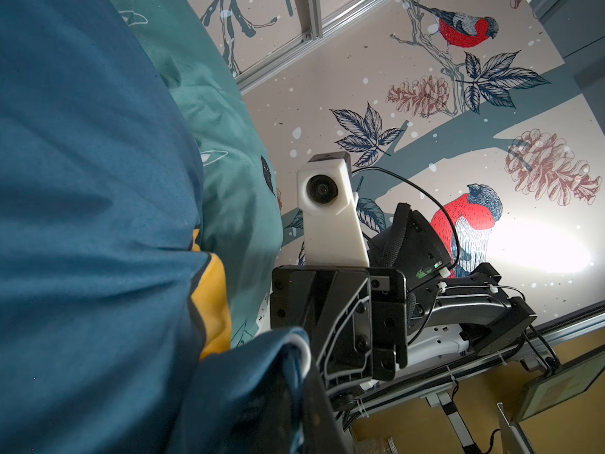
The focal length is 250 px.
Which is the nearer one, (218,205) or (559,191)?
(218,205)

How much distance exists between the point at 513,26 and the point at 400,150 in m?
0.421

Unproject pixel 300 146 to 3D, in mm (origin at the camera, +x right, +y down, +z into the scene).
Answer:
(-7, -243, 815)

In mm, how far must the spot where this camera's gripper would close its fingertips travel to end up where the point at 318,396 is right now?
24

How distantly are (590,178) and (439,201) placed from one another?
360 mm

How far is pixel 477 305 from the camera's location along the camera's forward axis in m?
0.363

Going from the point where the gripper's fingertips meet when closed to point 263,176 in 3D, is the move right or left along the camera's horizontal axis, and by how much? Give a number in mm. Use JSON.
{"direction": "left", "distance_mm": 57}

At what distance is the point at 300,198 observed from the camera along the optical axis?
175mm

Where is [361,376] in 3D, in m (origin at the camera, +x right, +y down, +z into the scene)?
(0.037, 0.088, 0.163)

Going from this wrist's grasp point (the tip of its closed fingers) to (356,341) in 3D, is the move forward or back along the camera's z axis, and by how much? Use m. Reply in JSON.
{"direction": "forward", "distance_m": 0.073}

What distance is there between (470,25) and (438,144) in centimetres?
32.5

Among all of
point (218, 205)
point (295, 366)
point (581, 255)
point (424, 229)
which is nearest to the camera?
point (295, 366)

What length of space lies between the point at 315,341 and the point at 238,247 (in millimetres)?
216

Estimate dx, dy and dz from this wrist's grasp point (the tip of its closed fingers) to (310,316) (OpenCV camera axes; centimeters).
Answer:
(0.8, 0.6, 7.2)

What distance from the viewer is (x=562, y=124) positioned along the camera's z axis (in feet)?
2.272

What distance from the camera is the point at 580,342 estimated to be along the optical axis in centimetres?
70.0

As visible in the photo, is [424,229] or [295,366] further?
[424,229]

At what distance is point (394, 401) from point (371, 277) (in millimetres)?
739

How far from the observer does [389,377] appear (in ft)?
0.583

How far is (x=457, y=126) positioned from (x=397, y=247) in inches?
26.23

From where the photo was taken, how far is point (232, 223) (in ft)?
1.057

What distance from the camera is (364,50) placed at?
2.562 ft

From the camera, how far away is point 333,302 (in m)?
0.152

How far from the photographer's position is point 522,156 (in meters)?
0.711

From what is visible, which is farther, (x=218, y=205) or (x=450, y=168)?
(x=450, y=168)

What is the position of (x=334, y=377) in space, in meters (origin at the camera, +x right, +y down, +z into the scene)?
(0.017, 0.076, 0.140)

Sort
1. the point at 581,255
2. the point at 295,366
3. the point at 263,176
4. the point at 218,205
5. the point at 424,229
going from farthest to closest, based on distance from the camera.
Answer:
the point at 581,255 > the point at 263,176 > the point at 218,205 > the point at 424,229 > the point at 295,366
